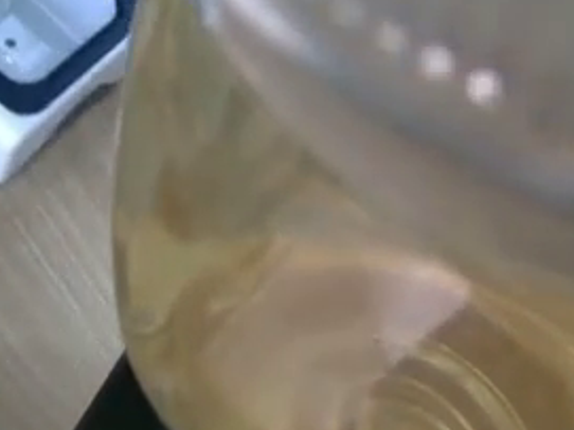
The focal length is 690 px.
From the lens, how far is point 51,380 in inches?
14.14

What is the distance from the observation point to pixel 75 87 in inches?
13.75

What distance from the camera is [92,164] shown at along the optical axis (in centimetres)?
39.1

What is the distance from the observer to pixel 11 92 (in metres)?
0.335

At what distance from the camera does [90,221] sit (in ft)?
1.256
